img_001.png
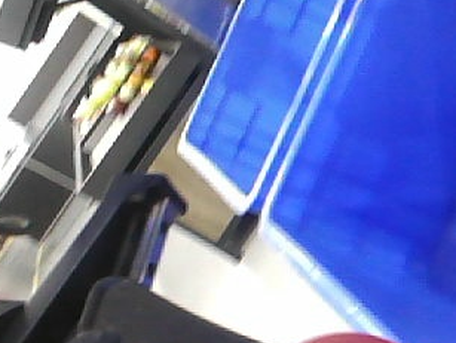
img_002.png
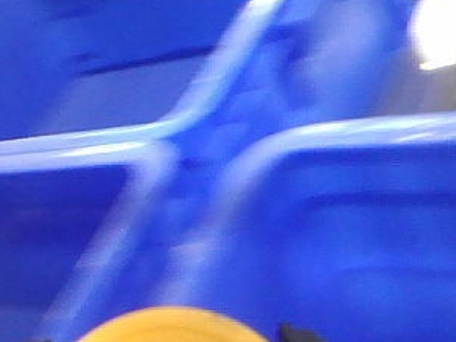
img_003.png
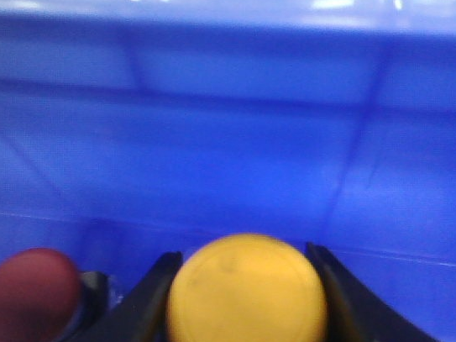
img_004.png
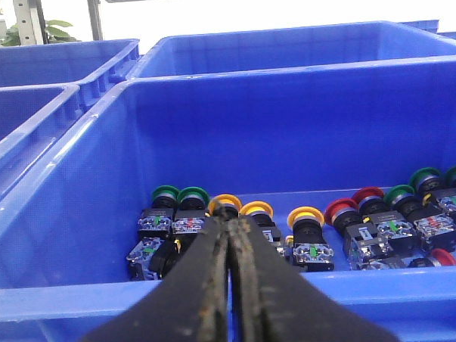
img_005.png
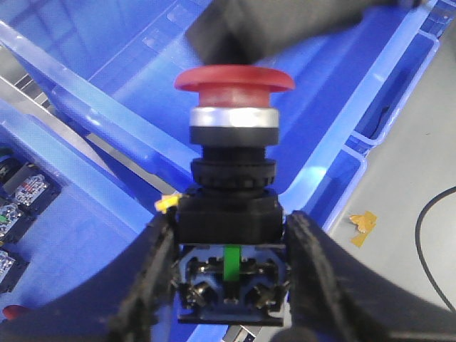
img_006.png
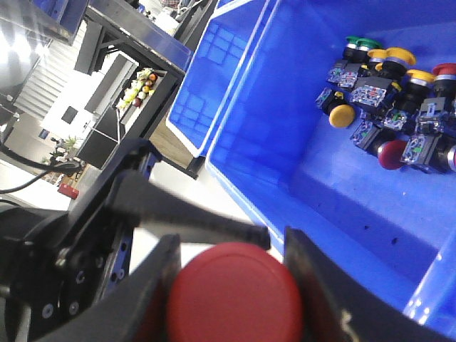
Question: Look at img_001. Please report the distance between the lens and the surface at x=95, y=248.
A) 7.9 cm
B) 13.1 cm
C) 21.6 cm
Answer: C

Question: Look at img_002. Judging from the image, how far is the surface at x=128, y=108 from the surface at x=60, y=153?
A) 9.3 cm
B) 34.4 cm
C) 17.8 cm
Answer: B

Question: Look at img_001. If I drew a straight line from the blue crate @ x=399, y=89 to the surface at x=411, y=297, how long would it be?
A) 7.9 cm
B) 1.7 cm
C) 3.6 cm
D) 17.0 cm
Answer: D

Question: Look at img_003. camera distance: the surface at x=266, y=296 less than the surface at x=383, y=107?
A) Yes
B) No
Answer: A

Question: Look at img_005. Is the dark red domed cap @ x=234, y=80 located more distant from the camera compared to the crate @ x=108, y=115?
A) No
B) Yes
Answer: A

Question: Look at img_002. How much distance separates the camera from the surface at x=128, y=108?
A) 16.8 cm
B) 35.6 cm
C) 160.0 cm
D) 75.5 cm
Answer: D

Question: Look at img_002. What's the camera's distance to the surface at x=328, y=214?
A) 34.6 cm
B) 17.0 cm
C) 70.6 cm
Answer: A

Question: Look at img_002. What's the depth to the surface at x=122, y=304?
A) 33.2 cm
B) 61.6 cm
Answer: A

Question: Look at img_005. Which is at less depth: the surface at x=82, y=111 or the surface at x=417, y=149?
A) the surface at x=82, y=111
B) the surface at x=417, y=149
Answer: A

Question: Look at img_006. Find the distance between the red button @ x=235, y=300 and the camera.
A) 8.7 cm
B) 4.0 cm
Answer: A

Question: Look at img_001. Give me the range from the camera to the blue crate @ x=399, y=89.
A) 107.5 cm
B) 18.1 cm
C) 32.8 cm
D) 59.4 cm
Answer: D

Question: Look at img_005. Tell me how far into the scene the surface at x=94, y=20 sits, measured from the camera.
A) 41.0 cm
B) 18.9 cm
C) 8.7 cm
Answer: A

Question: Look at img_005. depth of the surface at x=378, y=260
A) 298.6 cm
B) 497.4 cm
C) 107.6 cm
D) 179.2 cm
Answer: C

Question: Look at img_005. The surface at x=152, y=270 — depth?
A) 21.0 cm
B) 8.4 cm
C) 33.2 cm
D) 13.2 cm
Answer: B

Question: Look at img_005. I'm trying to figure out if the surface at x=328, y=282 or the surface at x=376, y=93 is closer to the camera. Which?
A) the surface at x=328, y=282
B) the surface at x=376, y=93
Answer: A

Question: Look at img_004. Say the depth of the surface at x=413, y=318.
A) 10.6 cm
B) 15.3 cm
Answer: B

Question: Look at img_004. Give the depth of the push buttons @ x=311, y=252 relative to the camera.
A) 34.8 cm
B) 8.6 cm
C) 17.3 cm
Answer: A

